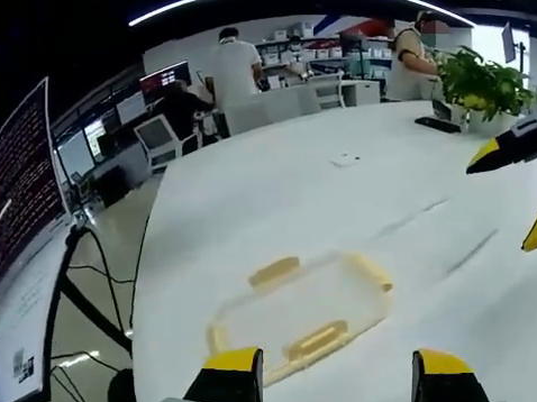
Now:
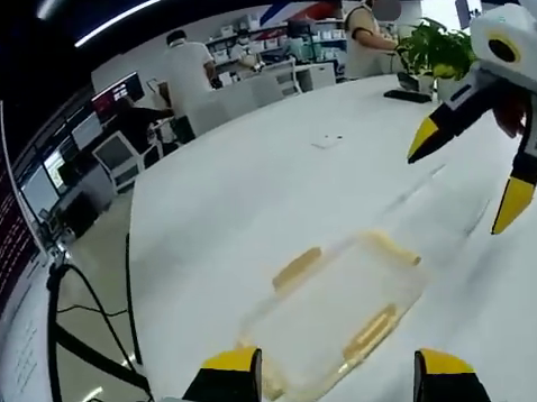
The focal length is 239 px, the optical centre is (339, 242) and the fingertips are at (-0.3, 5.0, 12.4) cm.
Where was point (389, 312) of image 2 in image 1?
[338, 327]
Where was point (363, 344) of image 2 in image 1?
[307, 349]
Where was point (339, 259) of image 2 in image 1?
[317, 273]
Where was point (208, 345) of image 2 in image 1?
[188, 323]
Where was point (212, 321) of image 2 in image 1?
[197, 304]
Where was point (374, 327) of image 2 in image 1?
[320, 337]
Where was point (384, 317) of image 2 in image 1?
[332, 330]
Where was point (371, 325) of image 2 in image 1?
[317, 333]
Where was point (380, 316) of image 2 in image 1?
[328, 328]
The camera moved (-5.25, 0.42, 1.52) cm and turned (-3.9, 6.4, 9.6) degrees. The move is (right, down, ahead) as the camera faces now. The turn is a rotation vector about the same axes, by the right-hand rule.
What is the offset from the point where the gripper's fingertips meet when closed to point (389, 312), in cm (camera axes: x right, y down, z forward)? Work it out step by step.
Same point in image 1: (338, 327)
Lens distortion: small
With the camera's turn undone = (338, 327) rotated by (3.9, -6.4, -9.6) degrees = (324, 311)
Shift in x = 324 - 389 = -65 px
Pixels from centre = 324 - 339 = -15 px
Depth = (focal length · move right - pixels from centre · move ahead) / shift = (239 · (-5.25) - (-15) · 1.52) / (-65) = (-1254.75 - (-22.8)) / (-65) = -1231.95 / (-65) = 19.0 cm
Right of the camera ≈ 4.1 cm
Down from the camera ≈ 5.8 cm
From the fingertips = (right, down, depth) - fingertips = (4.1, 5.8, 19.0) - (-0.3, 5.0, 12.4) = (4.4, 0.8, 6.6) cm
If I closed now, would that point be between the fingertips? no
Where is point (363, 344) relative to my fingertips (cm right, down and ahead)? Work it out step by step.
Same point in image 1: (307, 349)
Lens distortion: small
With the camera's turn undone = (307, 349) rotated by (3.9, -6.4, -9.6) degrees = (298, 338)
Shift in x = 298 - 363 = -65 px
Pixels from centre = 298 - 339 = -41 px
Depth = (focal length · move right - pixels from centre · move ahead) / shift = (239 · (-5.25) - (-41) · 1.52) / (-65) = (-1254.75 - (-62.32)) / (-65) = -1192.43 / (-65) = 18.3 cm
Right of the camera ≈ 2.0 cm
Down from the camera ≈ 8.4 cm
From the fingertips = (right, down, depth) - fingertips = (2.0, 8.4, 18.3) - (-0.3, 5.0, 12.4) = (2.3, 3.4, 5.9) cm
If I closed now, would that point be between the fingertips? no
